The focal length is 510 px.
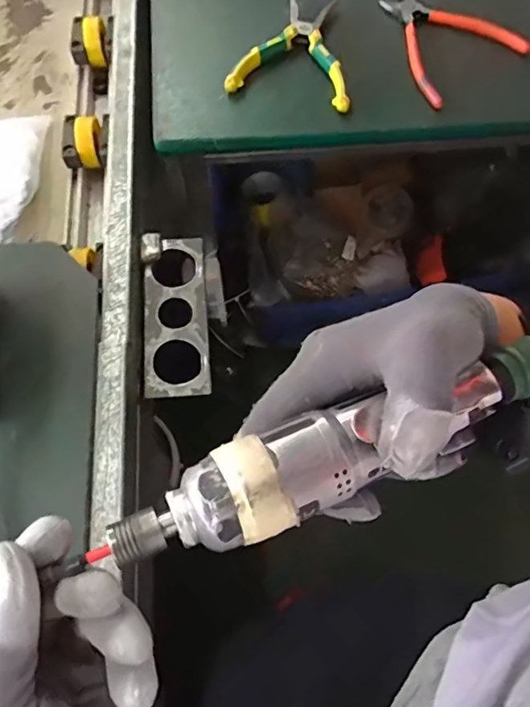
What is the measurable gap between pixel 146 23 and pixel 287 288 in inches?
20.15

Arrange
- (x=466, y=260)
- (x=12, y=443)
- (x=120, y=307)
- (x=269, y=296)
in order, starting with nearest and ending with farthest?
(x=12, y=443) < (x=120, y=307) < (x=269, y=296) < (x=466, y=260)

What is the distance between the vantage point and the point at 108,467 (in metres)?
0.365

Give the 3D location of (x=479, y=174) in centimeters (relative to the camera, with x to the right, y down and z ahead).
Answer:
(37.4, -31.2, 89.1)

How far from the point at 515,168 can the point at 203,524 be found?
85.1cm

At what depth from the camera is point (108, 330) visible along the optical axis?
1.320 feet

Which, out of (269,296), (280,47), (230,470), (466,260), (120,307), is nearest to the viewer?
(230,470)

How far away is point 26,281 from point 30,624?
0.978 ft

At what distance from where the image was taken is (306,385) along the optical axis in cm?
23.7

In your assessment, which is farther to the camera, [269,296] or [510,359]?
[269,296]

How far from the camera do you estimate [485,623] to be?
1.104 feet

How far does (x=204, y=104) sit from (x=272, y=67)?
0.078m

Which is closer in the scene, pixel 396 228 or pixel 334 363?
pixel 334 363

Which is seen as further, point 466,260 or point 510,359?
point 466,260

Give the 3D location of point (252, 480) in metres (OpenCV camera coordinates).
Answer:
(-0.005, 0.050, 0.203)

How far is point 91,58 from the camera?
21.72 inches

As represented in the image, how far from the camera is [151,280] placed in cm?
45.9

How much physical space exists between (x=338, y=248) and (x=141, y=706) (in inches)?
31.51

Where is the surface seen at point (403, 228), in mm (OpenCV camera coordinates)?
(281, -253, 1040)

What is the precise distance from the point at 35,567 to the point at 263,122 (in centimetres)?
42.5

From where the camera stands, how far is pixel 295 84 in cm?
49.5

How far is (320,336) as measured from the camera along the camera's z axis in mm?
240

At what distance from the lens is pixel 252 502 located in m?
0.202
